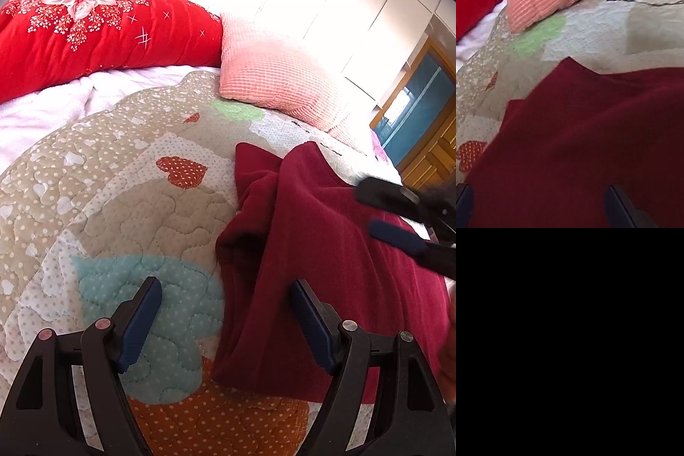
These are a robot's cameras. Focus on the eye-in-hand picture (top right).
how far away is point column 506, row 225 from point column 616, row 126
Options: 0.101 metres | 0.182 metres
0.101 metres
Please give distance of point column 558, row 190 from point column 607, row 119.
Options: 0.010 metres | 0.018 metres | 0.059 metres | 0.033 metres
0.059 metres
Tell which is farther away: point column 462, row 23 or point column 558, row 190.
Options: point column 558, row 190 | point column 462, row 23
point column 462, row 23
I'd like to know which is nearer the camera: point column 607, row 119 or point column 581, row 31.
Options: point column 581, row 31 | point column 607, row 119
point column 607, row 119
How far off is point column 506, row 225 from whoever took this picture?
Options: 0.243 metres | 0.142 metres
0.142 metres
